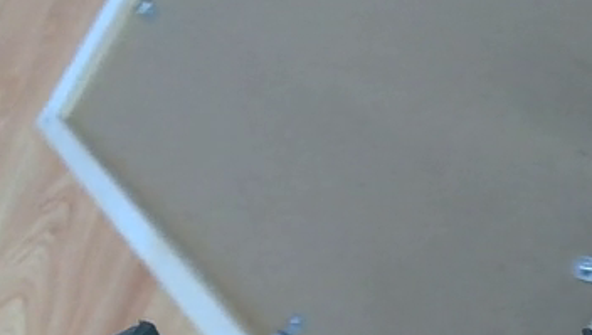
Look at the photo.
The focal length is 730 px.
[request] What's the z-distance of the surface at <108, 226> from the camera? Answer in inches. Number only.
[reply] 16.7
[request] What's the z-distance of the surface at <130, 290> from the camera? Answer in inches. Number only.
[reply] 16.2
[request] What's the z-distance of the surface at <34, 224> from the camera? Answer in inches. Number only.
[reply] 17.5
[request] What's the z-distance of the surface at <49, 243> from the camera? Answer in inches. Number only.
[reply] 17.2
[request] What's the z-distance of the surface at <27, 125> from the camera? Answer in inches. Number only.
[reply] 17.9
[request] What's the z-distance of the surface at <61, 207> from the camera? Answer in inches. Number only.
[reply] 17.2
